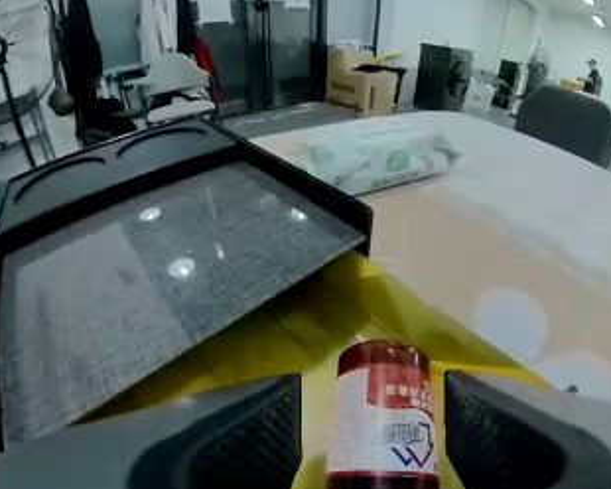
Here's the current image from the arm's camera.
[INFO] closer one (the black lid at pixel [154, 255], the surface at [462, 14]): the black lid at pixel [154, 255]
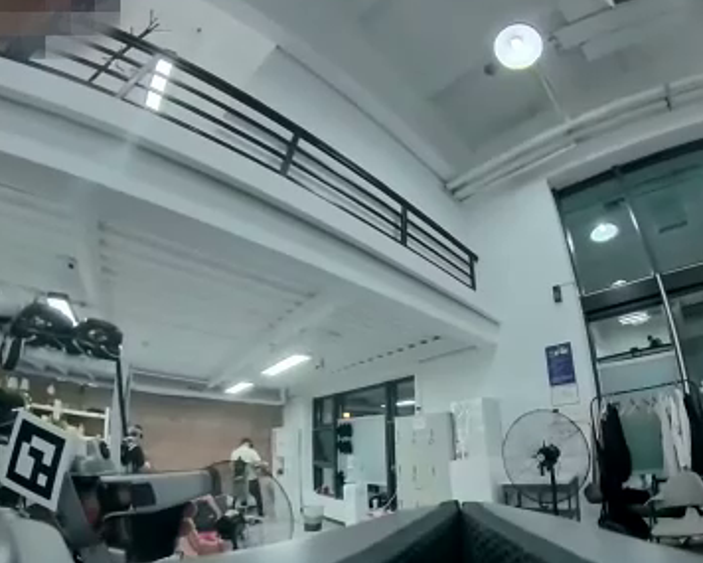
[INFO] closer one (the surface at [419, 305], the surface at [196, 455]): the surface at [419, 305]
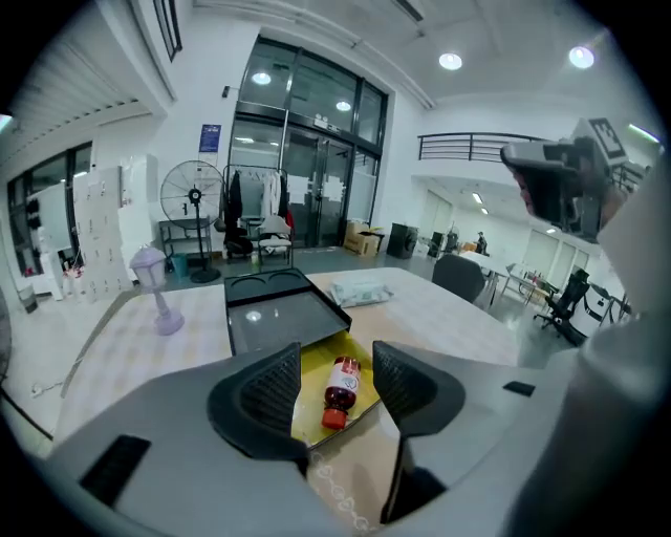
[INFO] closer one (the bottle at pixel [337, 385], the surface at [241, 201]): the bottle at pixel [337, 385]
